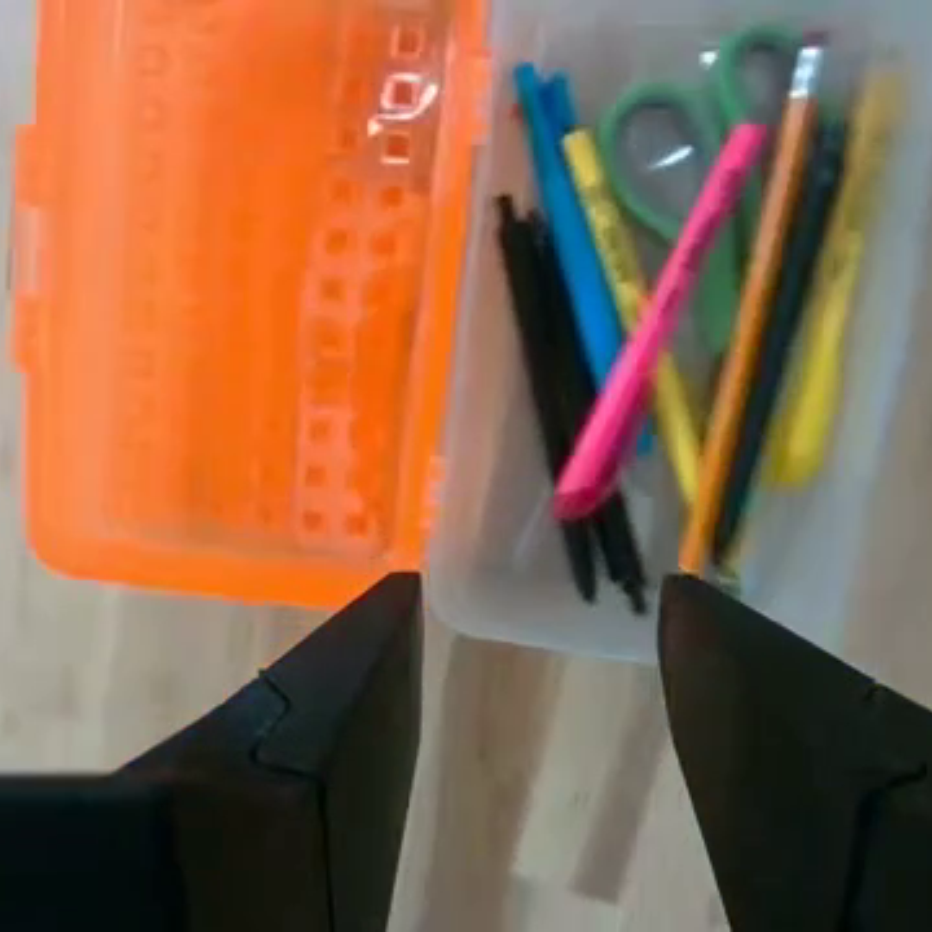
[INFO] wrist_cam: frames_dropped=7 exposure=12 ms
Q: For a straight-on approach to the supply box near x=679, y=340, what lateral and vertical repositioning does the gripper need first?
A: 57 millimetres right, 3 millimetres up
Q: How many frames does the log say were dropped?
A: 7 frames
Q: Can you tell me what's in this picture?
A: An open plastic case with an orange lid holds pens, markers, a pencil and green-handled scissors on a wooden surface, with two dark gripper jaws in front.
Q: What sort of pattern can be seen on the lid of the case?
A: It has rows of small square shapes on it.
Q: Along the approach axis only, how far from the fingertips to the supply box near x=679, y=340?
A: 181 millimetres
